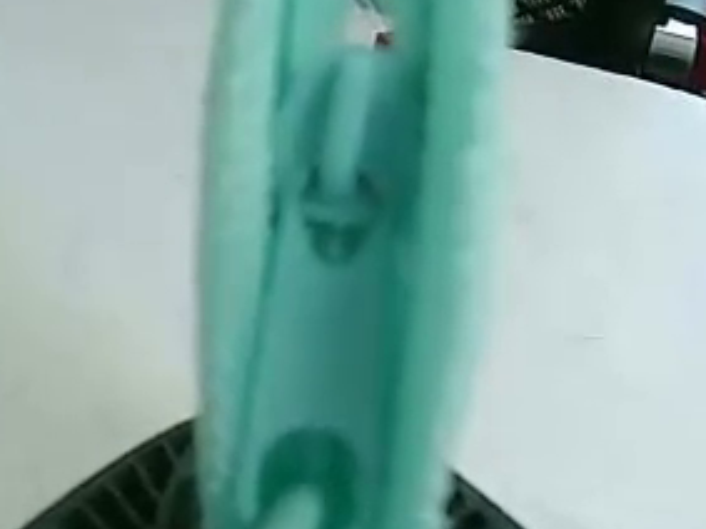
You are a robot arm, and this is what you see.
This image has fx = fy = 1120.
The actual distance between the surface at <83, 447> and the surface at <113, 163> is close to 12cm.
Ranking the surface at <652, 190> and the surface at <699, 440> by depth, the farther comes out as the surface at <652, 190>.
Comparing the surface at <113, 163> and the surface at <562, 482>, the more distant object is the surface at <113, 163>.
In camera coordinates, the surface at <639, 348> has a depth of 36cm.
